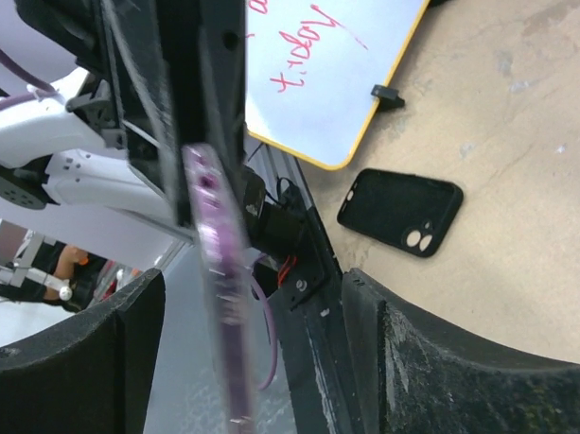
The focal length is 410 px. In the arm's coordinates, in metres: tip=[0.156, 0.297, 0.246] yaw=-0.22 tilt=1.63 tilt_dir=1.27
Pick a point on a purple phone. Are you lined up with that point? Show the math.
Purple phone: pixel (216, 212)
Going straight down, the gripper lands at: (564, 414)
Offset right in the picture ≈ 0.027 m (measured in the arm's xy plane; from this camera angle, the point appears left of the landing spot)
Offset up in the picture ≈ -0.009 m (measured in the arm's xy plane; from this camera angle, the point appears above the landing spot)
Picture right, in the arm's axes = (cos(yaw), sin(yaw)) = (cos(-0.22), sin(-0.22)) = (0.976, -0.218)
Picture up, in the arm's axes = (-sin(yaw), cos(yaw)) = (0.218, 0.976)
Move = offset right · picture right + offset up · picture up = 0.027 · (0.976, -0.218) + (-0.009) · (0.218, 0.976) = (0.024, -0.015) m
Target = tip + move = (0.156, 0.297) + (0.024, -0.015) = (0.180, 0.282) m
Distance to move = √(0.024² + (-0.015)²) = 0.028 m
Lined up (within 0.02 m)? 0.028 ≥ 0.02, so no
